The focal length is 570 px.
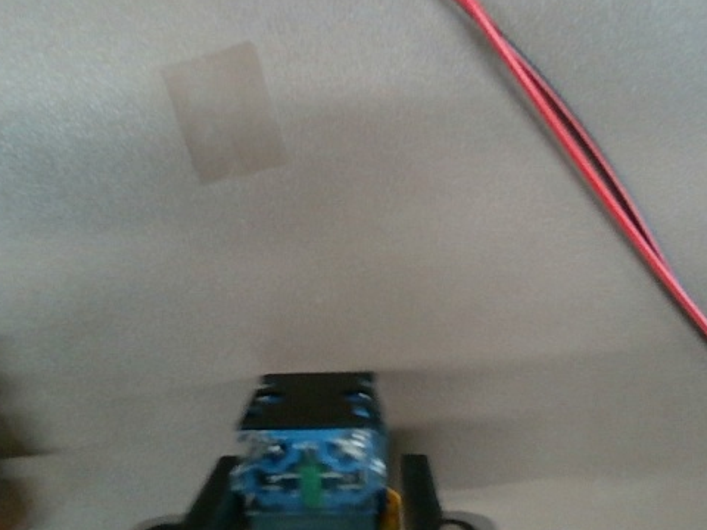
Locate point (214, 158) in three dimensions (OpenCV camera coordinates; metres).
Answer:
(-0.035, -0.027, 0.144)

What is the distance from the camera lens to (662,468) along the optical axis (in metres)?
0.162

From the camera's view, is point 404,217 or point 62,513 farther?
point 62,513

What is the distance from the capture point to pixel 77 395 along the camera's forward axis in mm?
166

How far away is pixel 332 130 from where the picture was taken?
0.460 feet

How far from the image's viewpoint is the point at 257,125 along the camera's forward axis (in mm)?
141

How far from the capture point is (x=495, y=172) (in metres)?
0.141

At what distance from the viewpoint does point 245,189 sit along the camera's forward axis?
0.478 feet

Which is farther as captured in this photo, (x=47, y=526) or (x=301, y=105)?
(x=47, y=526)

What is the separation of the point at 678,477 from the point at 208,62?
17.2 centimetres

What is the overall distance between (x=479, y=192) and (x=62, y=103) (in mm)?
106

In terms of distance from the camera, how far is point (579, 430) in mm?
160

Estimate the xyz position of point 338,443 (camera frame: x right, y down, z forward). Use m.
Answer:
(-0.004, 0.042, 0.133)

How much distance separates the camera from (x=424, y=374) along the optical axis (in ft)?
0.518

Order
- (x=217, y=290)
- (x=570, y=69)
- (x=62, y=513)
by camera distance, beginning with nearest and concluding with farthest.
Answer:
1. (x=570, y=69)
2. (x=217, y=290)
3. (x=62, y=513)

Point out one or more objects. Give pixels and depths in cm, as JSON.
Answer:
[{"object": "yellow-capped button", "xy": [312, 477], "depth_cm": 13.5}]

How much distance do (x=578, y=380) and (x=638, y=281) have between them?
3.1 centimetres
